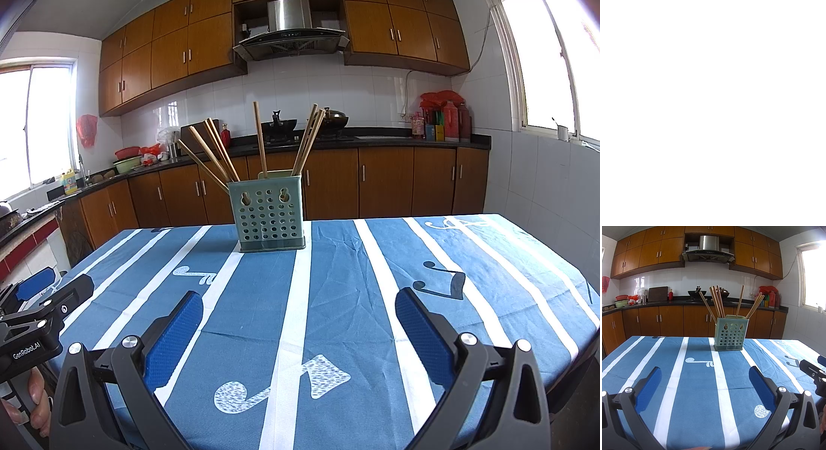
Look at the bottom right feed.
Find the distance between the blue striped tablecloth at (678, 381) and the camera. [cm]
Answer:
Estimated at 26.0 cm.
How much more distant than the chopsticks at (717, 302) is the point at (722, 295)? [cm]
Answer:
125.5 cm, approximately.
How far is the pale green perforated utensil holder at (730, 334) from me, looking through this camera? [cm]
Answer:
42.8 cm.
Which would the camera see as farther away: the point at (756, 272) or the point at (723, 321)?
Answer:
The point at (756, 272) is deeper.
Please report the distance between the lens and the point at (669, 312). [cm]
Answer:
142.0 cm or so.
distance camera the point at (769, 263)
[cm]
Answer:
Its depth is about 148.8 cm.
